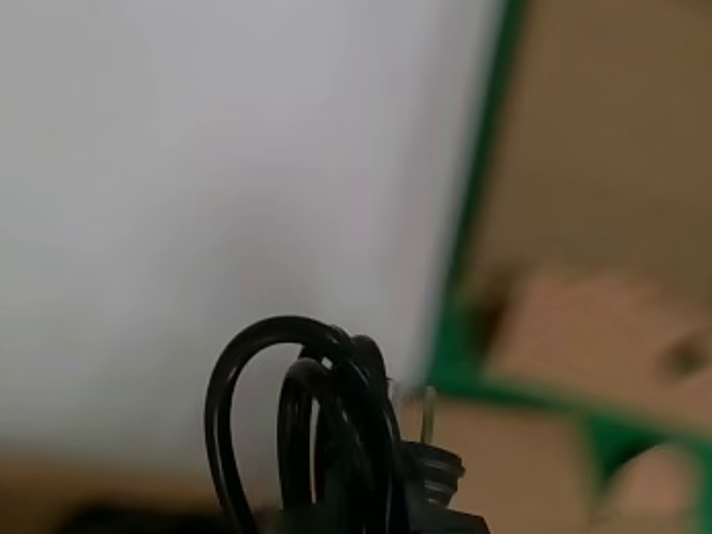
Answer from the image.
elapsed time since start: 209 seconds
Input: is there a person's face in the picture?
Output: no, there isn't
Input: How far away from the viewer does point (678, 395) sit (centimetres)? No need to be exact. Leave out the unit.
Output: 37
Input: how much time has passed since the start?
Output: 209 seconds
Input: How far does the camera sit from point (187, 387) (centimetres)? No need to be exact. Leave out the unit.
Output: 36
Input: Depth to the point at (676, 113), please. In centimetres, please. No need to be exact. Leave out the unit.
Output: 44
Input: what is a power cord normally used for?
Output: it carries electricity from an outlet to a device.
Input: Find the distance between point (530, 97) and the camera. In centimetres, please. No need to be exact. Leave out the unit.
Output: 41
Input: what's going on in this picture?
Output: a bundled black cord with a plug sits at the bottom of the view, in front of a blurry background of white, green and brown surfaces.
